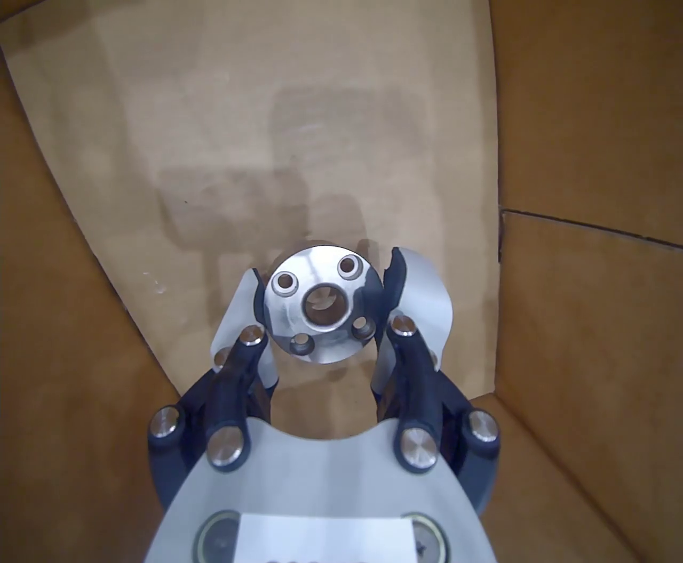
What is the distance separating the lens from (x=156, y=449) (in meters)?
0.064

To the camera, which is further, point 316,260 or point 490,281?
point 490,281

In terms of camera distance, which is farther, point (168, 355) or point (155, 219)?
point (168, 355)

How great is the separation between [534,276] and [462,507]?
0.122 metres

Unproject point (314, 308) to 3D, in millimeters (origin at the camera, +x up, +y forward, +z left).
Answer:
(-15, 117, 8)

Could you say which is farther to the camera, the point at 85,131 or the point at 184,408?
the point at 85,131

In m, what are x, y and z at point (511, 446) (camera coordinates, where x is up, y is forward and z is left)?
(-0.114, 0.159, -0.121)

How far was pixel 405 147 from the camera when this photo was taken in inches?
4.81

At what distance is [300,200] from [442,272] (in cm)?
9.3

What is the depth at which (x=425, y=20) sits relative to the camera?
10.3 centimetres

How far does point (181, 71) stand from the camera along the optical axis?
0.100 m

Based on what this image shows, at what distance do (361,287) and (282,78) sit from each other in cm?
9.6

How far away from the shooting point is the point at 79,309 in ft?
0.369

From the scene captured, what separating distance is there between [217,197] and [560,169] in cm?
15.1

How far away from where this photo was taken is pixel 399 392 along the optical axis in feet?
0.244

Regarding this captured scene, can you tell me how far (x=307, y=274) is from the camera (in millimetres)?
106

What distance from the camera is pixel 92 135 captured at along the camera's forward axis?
10.4cm
